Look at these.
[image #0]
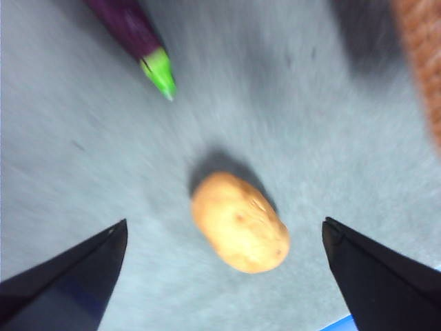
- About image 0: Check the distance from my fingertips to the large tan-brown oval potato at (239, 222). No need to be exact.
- 0.10m
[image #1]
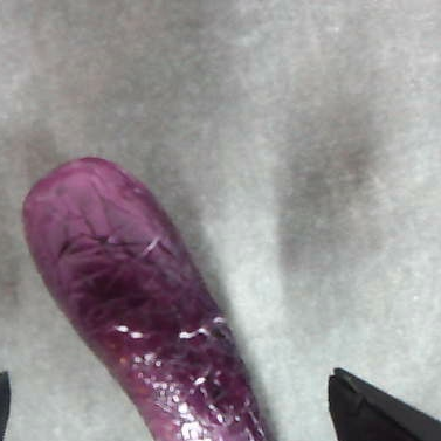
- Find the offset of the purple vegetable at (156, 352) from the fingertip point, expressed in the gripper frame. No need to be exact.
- left: 0.00m, up: 0.00m, forward: 0.01m
